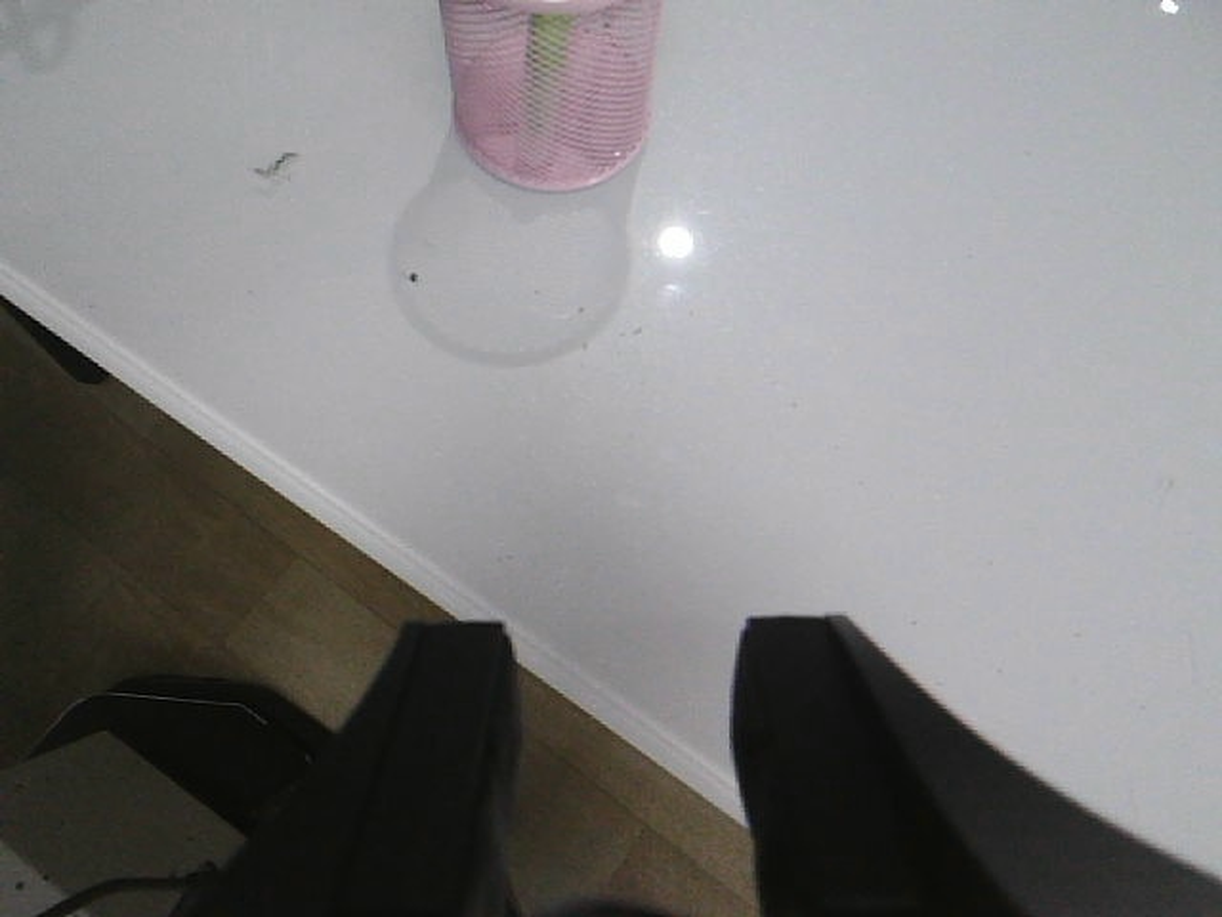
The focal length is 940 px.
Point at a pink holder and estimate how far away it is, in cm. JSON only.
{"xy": [548, 75], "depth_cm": 31.8}
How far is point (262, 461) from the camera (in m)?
0.34
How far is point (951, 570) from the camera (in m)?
0.33
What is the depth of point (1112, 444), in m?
0.35
